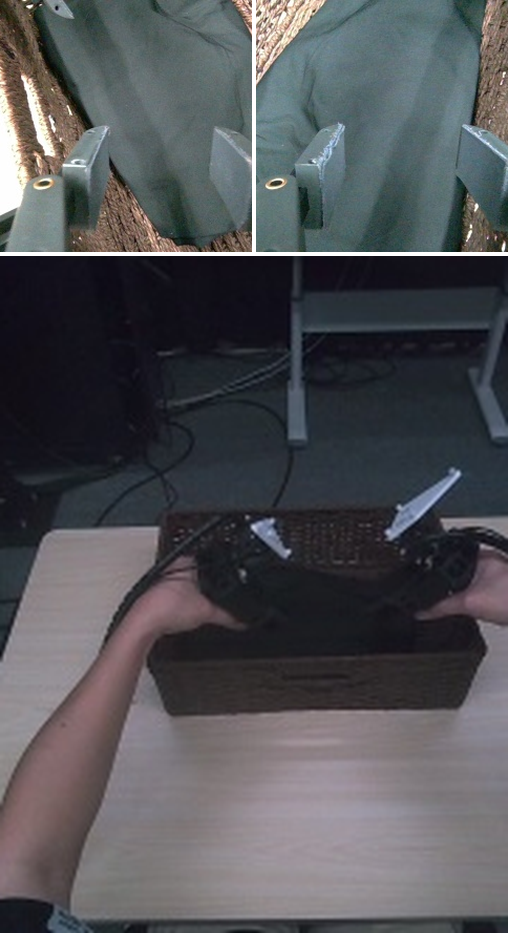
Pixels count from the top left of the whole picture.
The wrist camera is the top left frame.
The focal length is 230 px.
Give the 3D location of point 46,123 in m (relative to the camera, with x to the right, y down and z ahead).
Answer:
(-0.063, -0.002, 0.186)

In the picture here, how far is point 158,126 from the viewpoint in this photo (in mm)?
194

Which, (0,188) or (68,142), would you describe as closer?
(68,142)

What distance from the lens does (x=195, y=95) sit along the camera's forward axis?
18.7 cm

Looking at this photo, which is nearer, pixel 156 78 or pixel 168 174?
pixel 168 174

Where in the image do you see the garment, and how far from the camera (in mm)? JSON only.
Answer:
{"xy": [167, 105], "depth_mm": 193}

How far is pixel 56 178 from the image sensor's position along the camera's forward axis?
71 mm

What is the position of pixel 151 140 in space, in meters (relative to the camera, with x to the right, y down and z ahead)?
(0.022, 0.012, 0.194)

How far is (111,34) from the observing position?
23.4 cm

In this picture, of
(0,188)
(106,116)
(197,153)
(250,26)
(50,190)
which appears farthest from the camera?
(250,26)

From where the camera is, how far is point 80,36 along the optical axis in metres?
0.24

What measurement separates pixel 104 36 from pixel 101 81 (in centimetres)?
4.9

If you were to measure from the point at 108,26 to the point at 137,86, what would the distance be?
0.08 m

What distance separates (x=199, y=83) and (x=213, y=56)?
33 mm

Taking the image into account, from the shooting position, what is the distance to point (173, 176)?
0.18 metres

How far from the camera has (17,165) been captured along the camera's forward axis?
0.406 feet

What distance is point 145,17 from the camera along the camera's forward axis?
22.1 centimetres

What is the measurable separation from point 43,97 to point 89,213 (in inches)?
5.77
